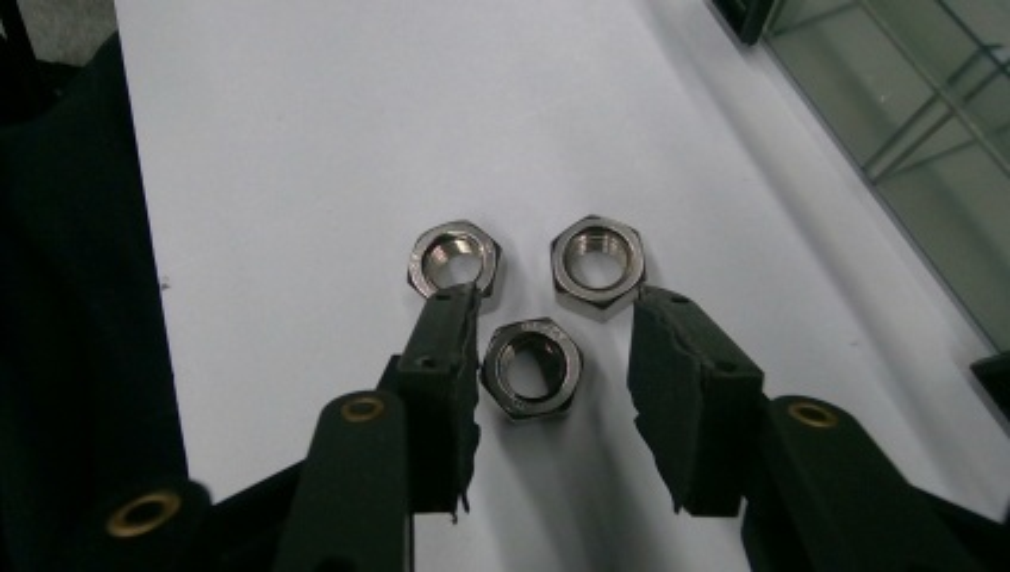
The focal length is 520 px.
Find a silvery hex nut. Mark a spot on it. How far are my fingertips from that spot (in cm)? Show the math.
Where the fingertips would meet: at (545, 315), depth ≈ 11.2 cm
Silvery hex nut: at (537, 337), depth ≈ 11.6 cm
Ahead = object depth − fingertip depth = 11.6 − 11.2 = 0.4 cm
Right of the fingertips ≈ -0.2 cm
Down from the fingertips ≈ 0.5 cm
Total distance = √(ahead² + right² + down²) = √(0.4² + (-0.2)² + 0.5²) = 0.7 cm
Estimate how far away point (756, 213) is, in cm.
12.4
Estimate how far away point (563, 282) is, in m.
0.12
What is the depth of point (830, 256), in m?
0.12
